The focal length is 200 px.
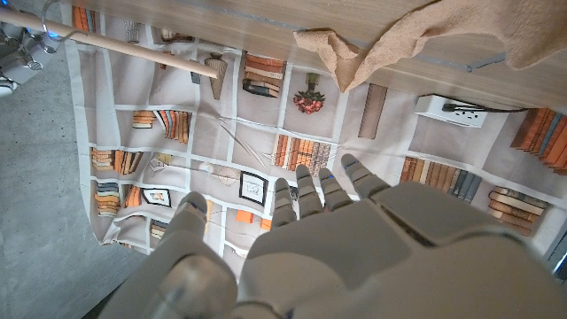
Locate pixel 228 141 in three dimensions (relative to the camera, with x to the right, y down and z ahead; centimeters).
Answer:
(-18.4, -7.6, 70.7)

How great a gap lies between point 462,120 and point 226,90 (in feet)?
2.242

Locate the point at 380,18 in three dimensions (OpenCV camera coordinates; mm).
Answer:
(130, -172, 253)

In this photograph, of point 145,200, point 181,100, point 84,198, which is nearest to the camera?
point 181,100

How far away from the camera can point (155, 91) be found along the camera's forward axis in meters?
0.721

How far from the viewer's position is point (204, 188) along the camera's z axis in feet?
2.429

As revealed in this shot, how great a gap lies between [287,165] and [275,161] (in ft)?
0.136

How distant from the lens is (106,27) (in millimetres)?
704

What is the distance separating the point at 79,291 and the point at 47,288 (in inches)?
8.09

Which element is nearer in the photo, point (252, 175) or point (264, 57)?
point (264, 57)

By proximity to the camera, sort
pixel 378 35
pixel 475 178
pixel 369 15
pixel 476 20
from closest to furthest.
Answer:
pixel 476 20 < pixel 369 15 < pixel 378 35 < pixel 475 178

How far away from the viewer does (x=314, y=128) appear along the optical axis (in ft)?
2.098

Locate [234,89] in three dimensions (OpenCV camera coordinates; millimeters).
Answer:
(-151, -229, 660)

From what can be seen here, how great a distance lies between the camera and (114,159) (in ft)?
2.778

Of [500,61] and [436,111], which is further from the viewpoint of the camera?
[436,111]

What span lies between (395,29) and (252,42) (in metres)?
0.382

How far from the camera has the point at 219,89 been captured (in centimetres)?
67.5

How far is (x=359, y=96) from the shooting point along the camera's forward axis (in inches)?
23.59

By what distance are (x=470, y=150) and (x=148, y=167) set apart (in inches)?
42.84

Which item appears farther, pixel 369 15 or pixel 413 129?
pixel 413 129

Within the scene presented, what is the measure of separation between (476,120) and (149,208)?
1151mm

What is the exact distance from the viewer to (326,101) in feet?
2.028

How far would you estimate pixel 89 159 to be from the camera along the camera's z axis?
2.834 ft
